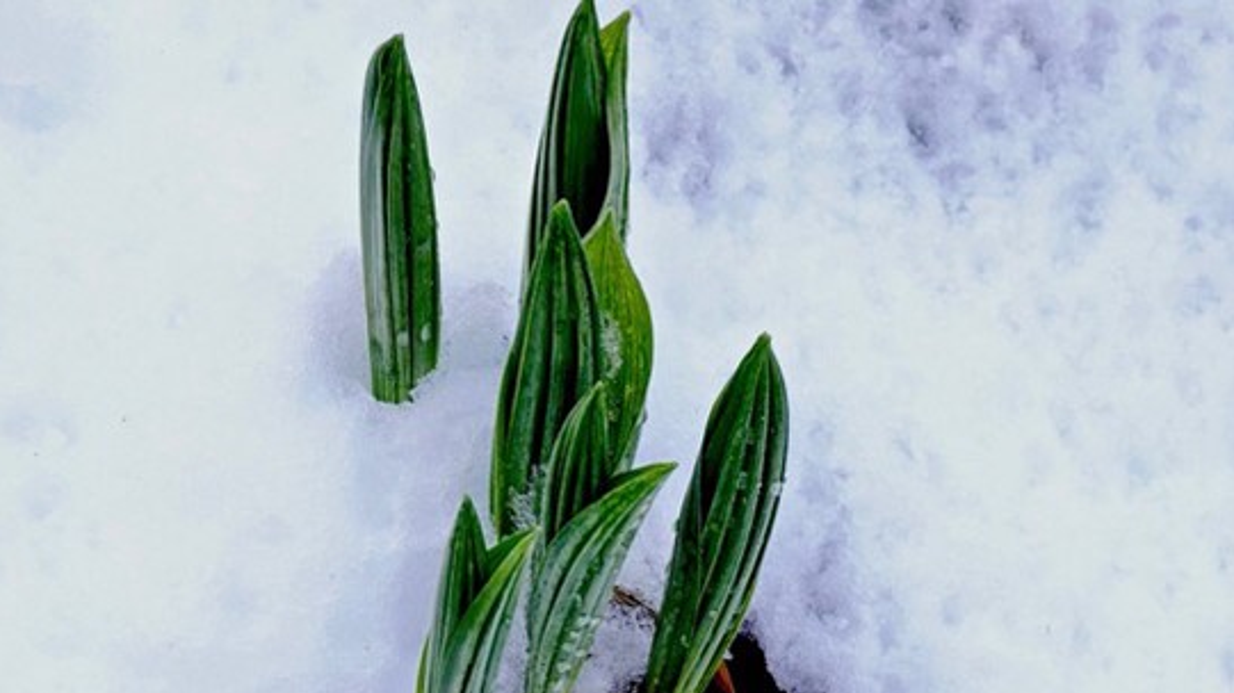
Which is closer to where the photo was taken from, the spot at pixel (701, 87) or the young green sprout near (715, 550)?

The young green sprout near (715, 550).

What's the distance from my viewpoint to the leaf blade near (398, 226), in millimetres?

About 788 millimetres.

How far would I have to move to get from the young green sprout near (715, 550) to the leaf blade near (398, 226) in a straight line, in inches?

About 5.7 inches.

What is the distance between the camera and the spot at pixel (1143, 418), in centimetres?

About 95.1 centimetres.

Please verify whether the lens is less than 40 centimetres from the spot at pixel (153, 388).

No.

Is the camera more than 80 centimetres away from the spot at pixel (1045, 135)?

Yes.

